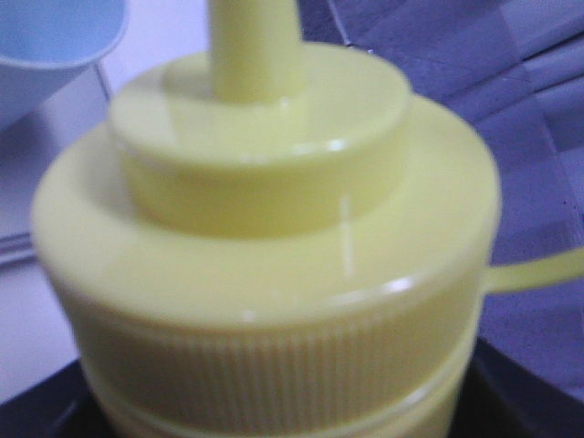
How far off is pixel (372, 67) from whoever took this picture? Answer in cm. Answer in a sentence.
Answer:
The depth at pixel (372, 67) is 7.4 centimetres.
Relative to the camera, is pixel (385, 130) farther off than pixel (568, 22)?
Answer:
Nope.
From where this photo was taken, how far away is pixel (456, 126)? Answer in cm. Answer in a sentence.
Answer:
Pixel (456, 126) lies at roughly 8.0 centimetres from the camera.
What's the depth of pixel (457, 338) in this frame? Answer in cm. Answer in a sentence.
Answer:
The z-distance from the camera to pixel (457, 338) is 6.7 centimetres.
